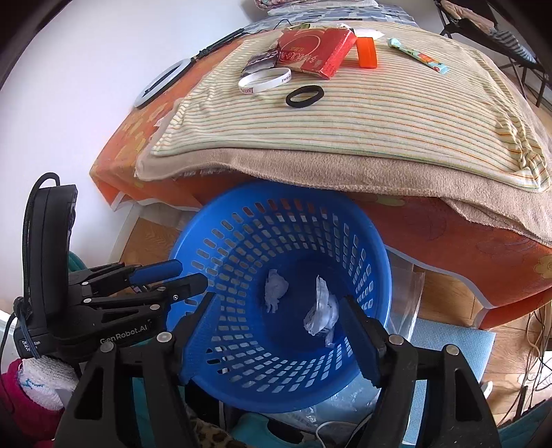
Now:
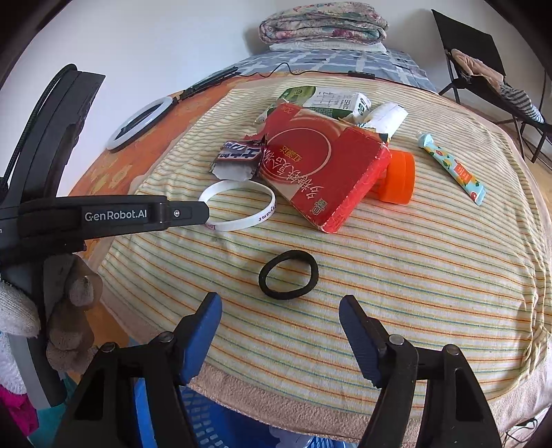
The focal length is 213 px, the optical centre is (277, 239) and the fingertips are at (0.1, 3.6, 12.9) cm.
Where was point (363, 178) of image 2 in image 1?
[340, 45]
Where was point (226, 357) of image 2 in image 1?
[267, 139]
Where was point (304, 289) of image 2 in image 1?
[315, 97]
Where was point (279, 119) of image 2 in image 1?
[287, 37]
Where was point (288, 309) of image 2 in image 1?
[307, 110]
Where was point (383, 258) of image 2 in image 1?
[366, 85]
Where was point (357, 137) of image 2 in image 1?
[334, 30]
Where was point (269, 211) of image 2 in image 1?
[288, 76]
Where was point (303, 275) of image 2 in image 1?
[314, 94]
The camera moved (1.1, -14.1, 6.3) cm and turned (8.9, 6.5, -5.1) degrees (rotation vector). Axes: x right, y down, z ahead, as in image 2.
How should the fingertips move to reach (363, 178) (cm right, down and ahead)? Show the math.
In image 1: (340, 45)
Lens distortion: too large to triangulate
Depth ≈ 12.6 cm
Right of the camera ≈ 5.6 cm
Down from the camera ≈ -4.0 cm
Offset = (right, down, depth) - fingertips = (5.6, -4.0, 12.6) - (0.1, 3.6, 12.9) = (5.5, -7.6, -0.3) cm
Would closing now pinch that exact spot? no
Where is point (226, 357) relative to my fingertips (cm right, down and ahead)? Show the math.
In image 1: (267, 139)
Lens distortion: too large to triangulate
Depth ≈ 12.2 cm
Right of the camera ≈ -3.4 cm
Down from the camera ≈ 7.8 cm
Offset = (right, down, depth) - fingertips = (-3.4, 7.8, 12.2) - (0.1, 3.6, 12.9) = (-3.5, 4.2, -0.7) cm
Would closing now pinch that exact spot? no
